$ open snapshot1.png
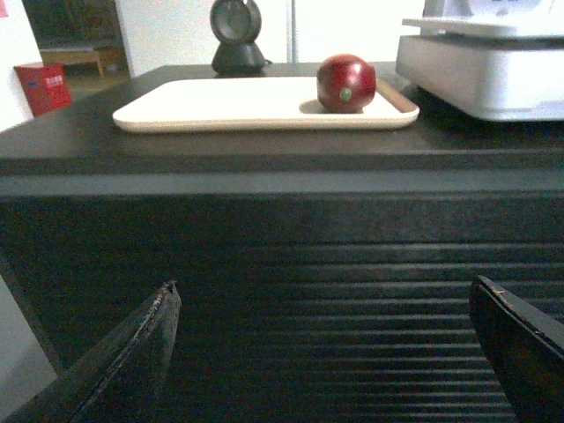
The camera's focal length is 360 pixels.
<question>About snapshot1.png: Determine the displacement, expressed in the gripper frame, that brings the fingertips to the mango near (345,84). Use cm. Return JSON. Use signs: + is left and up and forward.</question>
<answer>{"left_cm": -4.7, "up_cm": 0.9, "forward_cm": 28.5}</answer>
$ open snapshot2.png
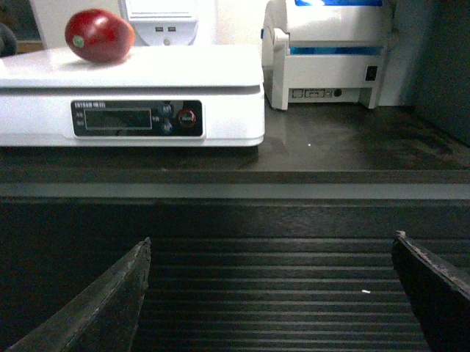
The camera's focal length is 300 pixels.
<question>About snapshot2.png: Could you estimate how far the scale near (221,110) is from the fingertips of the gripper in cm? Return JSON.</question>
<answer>{"estimate_cm": 22.0}</answer>
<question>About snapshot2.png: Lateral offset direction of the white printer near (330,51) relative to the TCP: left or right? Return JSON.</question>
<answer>{"estimate": "right"}</answer>
